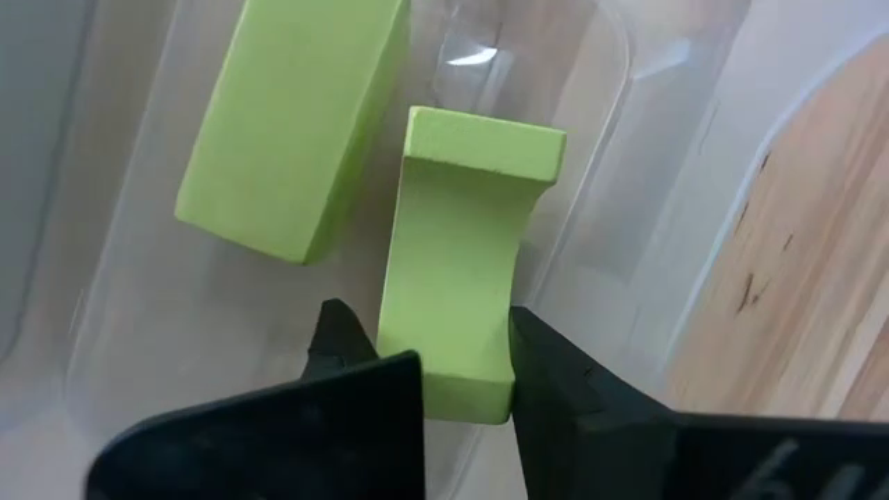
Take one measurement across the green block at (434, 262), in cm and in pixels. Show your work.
Actual size ≈ 2.7 cm
Endpoints: (389, 254), (512, 277)
Apparent size = √((512 - 389)² + (277 - 254)²) = 125 px
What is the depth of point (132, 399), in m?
0.123
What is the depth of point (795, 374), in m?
0.143
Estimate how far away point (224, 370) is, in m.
0.125
